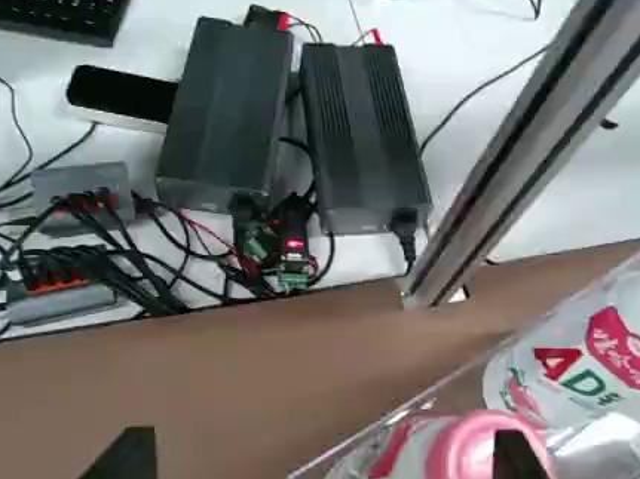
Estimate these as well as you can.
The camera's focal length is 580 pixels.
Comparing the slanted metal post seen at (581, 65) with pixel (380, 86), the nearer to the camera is the slanted metal post seen at (581, 65).
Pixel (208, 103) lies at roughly sixty-six centimetres from the camera.
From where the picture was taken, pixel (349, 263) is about sixty-five centimetres away.
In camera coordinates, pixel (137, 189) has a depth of sixty-six centimetres.
